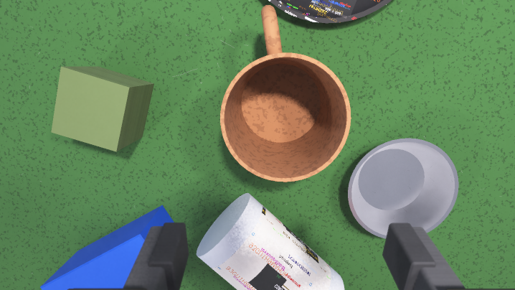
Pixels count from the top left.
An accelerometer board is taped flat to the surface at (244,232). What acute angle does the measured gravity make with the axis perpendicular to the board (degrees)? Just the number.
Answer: 35
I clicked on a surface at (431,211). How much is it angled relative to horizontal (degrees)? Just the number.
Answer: 65
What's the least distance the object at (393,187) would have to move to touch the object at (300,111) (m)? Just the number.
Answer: 0.04
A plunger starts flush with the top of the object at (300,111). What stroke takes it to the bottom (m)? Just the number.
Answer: 0.09
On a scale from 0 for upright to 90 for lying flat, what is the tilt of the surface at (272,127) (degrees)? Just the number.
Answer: 90
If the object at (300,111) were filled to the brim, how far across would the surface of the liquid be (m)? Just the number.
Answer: 0.08
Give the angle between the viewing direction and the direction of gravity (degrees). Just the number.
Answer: 14
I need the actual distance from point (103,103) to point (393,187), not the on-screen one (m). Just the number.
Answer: 0.26
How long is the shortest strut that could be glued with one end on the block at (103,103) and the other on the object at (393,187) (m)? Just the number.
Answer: 0.19
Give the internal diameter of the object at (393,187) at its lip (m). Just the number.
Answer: 0.09
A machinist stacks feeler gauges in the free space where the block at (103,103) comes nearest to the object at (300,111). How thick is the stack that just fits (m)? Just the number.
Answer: 0.08
